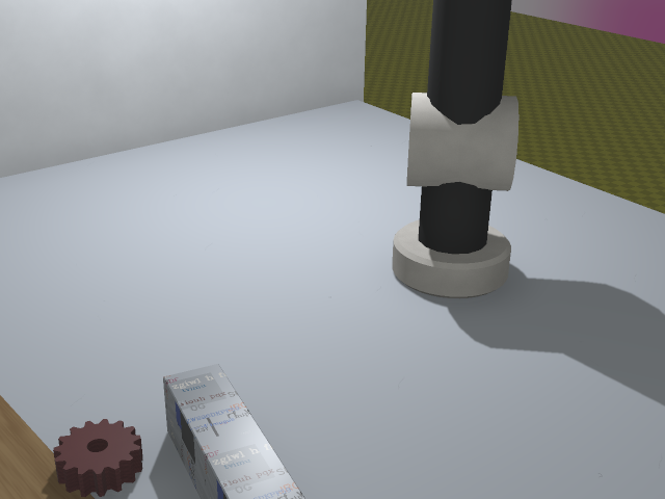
(1) Depth estimate for the gear at (98, 457), please. [cm] Round it.
Solution: 55
(2) From this vantage point, how far off is the surface at (56, 176) (cm)? Round it.
Solution: 103
(3) Determine whether the surface at (431, 268) is located at a distance greater than 200 centimetres from the camera. Return a boolean.
Solution: false
